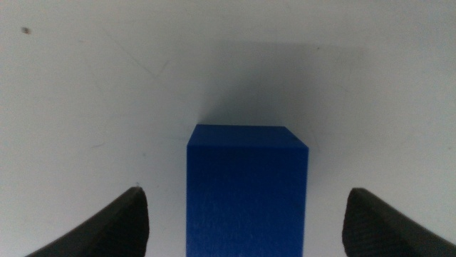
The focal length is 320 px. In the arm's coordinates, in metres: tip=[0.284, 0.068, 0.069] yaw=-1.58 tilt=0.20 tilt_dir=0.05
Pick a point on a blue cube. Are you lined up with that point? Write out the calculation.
Blue cube: at (247, 159)
Going straight down, the gripper lands at: (243, 189)
Gap right in the image ≈ 0.002 m
Gap up in the image ≈ 0.014 m
Image right, in the arm's axes = (cos(yaw), sin(yaw)) = (cos(-1.58), sin(-1.58)) = (-0.009, -1.000)
Image up, in the arm's axes = (-sin(yaw), cos(yaw)) = (1.000, -0.009)
Move = gap right * image right + gap up * image up = 0.002 * (-0.009, -1.000) + 0.014 * (1.000, -0.009) = (0.014, -0.002) m
Target = tip + move = (0.284, 0.068) + (0.014, -0.002) = (0.298, 0.066) m
Distance to move = sqrt(0.014^2 + (-0.002)^2) = 0.014 m
Lined up (within 0.02 m)? 0.014 < 0.02, so yes
